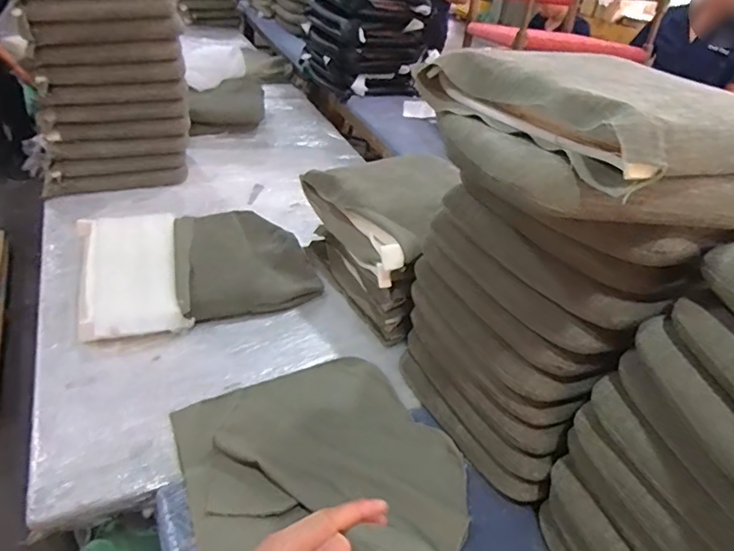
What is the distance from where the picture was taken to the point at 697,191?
57.7 centimetres

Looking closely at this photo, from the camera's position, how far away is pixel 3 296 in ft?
6.823

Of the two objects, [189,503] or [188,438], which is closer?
[189,503]

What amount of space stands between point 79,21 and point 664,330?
164.3 cm

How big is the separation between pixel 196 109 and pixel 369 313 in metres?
1.361

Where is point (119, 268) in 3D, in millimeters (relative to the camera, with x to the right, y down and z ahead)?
(-642, -19, 1302)

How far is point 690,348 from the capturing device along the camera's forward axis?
1.972 feet

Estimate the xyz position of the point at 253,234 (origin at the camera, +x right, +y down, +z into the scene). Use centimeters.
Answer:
(-35.1, -12.8, 155.5)

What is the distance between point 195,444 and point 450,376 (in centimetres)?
51.7

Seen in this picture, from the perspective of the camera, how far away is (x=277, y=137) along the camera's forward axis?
2242 millimetres

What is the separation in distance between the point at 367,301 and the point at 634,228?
786mm

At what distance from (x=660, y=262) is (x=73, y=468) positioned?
1.021 m

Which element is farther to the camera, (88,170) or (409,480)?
(88,170)

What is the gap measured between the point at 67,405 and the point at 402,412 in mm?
696

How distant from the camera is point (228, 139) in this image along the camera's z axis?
7.304 ft

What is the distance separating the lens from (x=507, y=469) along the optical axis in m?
0.947

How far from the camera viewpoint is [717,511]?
0.616 metres

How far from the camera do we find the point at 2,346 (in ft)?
6.114

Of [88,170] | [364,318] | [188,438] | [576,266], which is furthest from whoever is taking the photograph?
[88,170]

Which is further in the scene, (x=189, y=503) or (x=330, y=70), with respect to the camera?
(x=330, y=70)

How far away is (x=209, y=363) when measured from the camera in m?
1.150

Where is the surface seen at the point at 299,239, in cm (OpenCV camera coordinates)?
(-20.9, -11.1, 154.3)

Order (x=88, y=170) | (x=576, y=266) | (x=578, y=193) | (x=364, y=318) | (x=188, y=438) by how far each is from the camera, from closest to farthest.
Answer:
(x=578, y=193)
(x=576, y=266)
(x=188, y=438)
(x=364, y=318)
(x=88, y=170)
